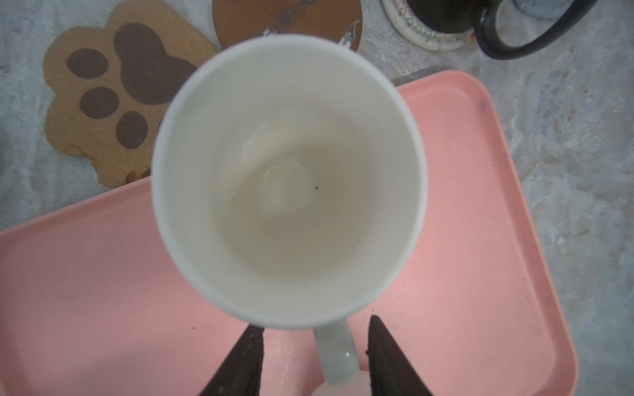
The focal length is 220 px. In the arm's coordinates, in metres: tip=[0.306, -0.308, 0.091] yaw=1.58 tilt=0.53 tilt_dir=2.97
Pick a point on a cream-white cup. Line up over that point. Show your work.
Cream-white cup: pixel (288, 181)
Where the gripper would land: (312, 326)
Error right in the image ≈ -0.011 m
Error up in the image ≈ 0.066 m
Image right, in the arm's axes = (cos(yaw), sin(yaw)) = (cos(1.58), sin(1.58)) = (-0.009, 1.000)
Image up, in the arm's axes = (-sin(yaw), cos(yaw)) = (-1.000, -0.009)
Move = error right * image right + error up * image up = -0.011 * (-0.009, 1.000) + 0.066 * (-1.000, -0.009) = (-0.066, -0.012) m
Goal = tip + move = (0.306, -0.308) + (-0.066, -0.012) = (0.240, -0.320) m
Length of the move = sqrt((-0.066)^2 + (-0.012)^2) = 0.067 m
Lined up before moving (within 0.02 m)? 0.067 >= 0.02, so no
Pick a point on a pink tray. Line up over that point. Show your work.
Pink tray: pixel (480, 240)
Where the gripper would land: (312, 326)
Error right in the image ≈ 0.141 m
Error up in the image ≈ 0.025 m
Image right, in the arm's axes = (cos(yaw), sin(yaw)) = (cos(1.58), sin(1.58)) = (-0.009, 1.000)
Image up, in the arm's axes = (-sin(yaw), cos(yaw)) = (-1.000, -0.009)
Move = error right * image right + error up * image up = 0.141 * (-0.009, 1.000) + 0.025 * (-1.000, -0.009) = (-0.026, 0.141) m
Goal = tip + move = (0.306, -0.308) + (-0.026, 0.141) = (0.280, -0.167) m
Length of the move = sqrt((-0.026)^2 + 0.141^2) = 0.143 m
Lined up before moving (within 0.02 m)? 0.143 >= 0.02, so no
